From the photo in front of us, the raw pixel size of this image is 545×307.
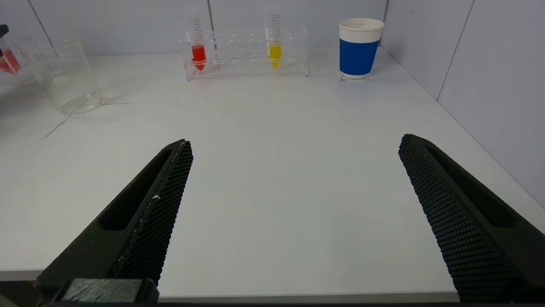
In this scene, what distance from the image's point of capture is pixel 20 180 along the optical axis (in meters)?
0.33

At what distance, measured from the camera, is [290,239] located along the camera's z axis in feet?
0.81

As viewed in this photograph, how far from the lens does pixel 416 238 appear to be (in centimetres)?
24.5

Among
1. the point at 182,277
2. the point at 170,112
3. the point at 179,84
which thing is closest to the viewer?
the point at 182,277

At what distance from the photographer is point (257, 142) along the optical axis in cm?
36.8

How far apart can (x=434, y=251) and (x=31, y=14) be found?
0.88 metres

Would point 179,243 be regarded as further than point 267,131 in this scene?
No

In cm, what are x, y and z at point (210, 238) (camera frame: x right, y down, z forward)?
(-5.9, 7.4, 25.2)

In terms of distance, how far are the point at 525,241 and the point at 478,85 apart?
35.9 centimetres

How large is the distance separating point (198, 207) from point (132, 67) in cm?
47.6

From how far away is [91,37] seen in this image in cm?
65.9

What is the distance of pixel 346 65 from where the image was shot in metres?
0.51

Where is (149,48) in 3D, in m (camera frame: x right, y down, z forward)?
(-0.306, -0.266, 0.676)

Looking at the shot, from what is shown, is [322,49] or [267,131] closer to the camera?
[267,131]

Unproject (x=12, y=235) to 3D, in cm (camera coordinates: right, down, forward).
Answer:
(-24.9, 7.4, 26.2)

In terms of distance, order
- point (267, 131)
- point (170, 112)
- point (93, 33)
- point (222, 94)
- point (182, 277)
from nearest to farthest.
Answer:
point (182, 277) → point (267, 131) → point (170, 112) → point (222, 94) → point (93, 33)

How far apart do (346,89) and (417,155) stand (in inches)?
15.80

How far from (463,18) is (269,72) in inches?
12.51

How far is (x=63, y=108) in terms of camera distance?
1.449 feet

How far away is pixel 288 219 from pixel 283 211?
0.01 meters

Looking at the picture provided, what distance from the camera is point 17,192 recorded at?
309mm

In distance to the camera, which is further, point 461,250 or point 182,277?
point 182,277

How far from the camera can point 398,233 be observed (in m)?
0.25
